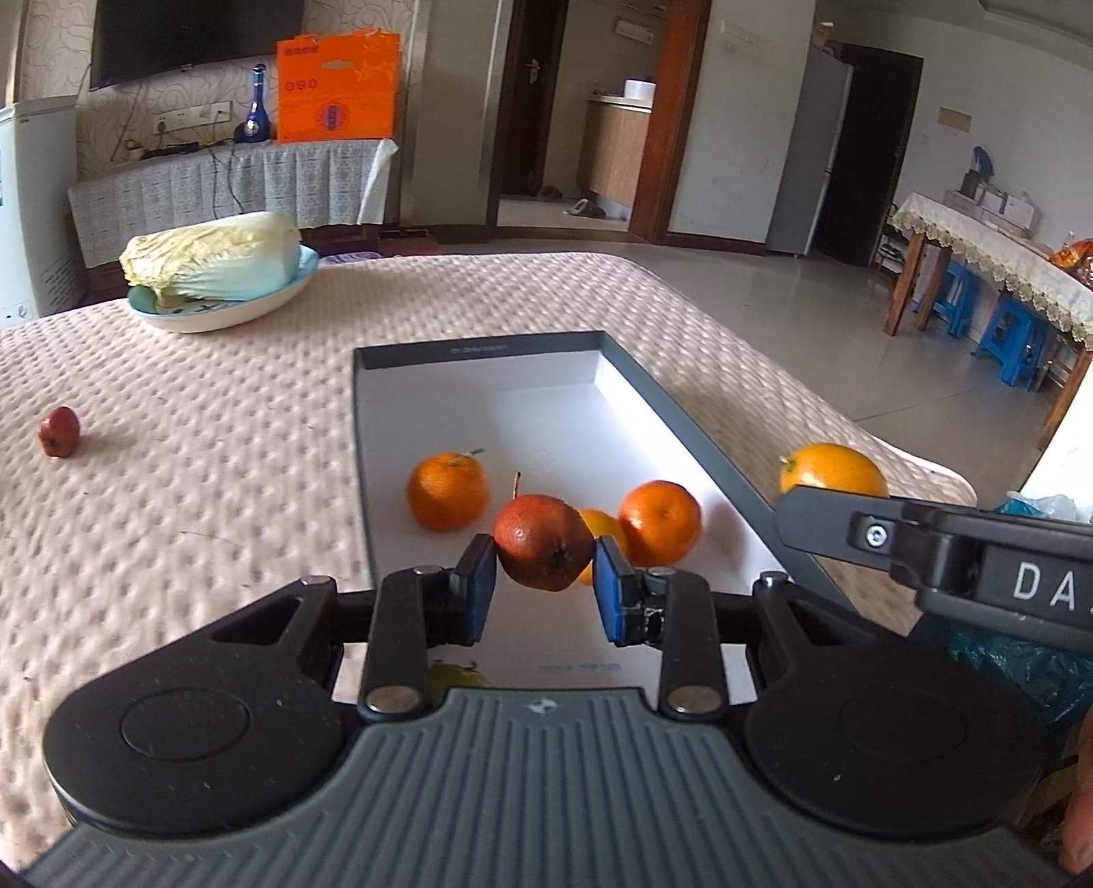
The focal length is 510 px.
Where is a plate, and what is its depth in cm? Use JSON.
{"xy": [226, 315], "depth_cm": 36.1}
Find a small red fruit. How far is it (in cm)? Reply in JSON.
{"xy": [544, 542], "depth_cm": 14.2}
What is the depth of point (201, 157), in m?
1.212
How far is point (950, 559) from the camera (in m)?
0.066
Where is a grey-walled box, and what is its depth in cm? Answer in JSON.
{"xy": [479, 349], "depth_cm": 32.6}
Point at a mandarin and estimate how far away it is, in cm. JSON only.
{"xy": [448, 489], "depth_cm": 22.4}
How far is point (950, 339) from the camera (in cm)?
248.6
